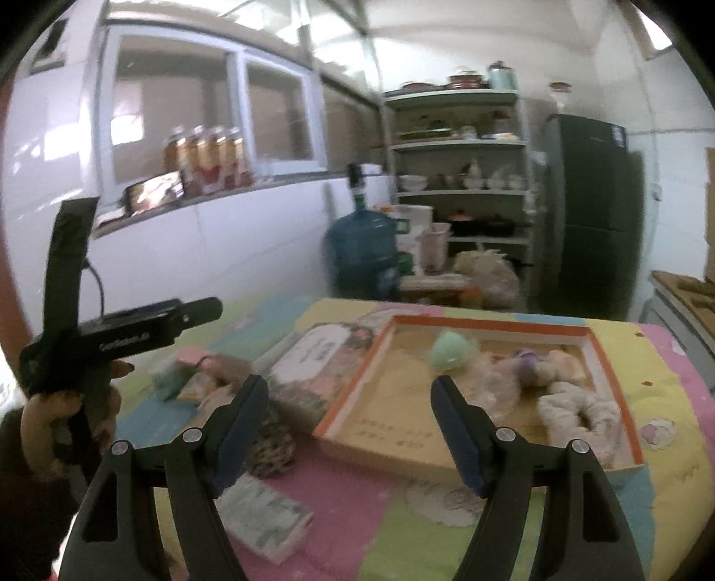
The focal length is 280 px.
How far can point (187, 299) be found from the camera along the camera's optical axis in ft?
1.756

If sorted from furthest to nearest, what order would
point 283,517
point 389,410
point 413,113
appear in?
point 413,113, point 389,410, point 283,517

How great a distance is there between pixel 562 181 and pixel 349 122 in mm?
1412

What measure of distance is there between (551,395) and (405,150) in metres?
2.062

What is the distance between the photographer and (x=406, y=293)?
1058 mm

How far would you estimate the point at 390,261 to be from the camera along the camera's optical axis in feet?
3.524

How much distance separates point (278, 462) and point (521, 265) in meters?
2.045

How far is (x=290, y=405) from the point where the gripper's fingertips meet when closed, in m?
0.124

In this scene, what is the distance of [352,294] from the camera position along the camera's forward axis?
1.137m

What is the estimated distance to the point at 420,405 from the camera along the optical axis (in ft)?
0.878

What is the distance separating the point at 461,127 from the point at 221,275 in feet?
6.629

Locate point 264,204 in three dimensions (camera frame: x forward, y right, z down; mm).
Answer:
(747, -259, -298)

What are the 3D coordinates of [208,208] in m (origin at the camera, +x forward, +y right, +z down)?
(0.567, -0.343, -0.233)

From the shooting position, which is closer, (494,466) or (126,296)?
(494,466)

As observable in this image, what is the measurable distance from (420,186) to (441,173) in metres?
0.281

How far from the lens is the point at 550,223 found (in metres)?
1.544

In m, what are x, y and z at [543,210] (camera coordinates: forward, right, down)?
(1.589, 1.409, -0.702)

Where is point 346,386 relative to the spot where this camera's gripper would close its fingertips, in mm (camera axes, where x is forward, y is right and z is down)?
(139, -6, 44)

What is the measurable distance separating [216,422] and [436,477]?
17.7cm

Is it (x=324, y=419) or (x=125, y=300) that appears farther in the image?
(x=125, y=300)

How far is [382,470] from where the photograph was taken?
200mm

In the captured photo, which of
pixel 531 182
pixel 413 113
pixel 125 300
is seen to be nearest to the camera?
pixel 125 300

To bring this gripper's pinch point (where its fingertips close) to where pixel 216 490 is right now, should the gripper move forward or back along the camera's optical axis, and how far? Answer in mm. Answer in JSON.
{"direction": "back", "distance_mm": 72}

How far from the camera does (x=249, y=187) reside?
0.680 metres

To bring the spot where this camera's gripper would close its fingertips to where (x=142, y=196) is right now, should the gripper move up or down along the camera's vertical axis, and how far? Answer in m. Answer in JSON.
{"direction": "up", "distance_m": 0.265}

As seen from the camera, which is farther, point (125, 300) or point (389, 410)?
point (125, 300)

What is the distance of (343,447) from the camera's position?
0.669ft
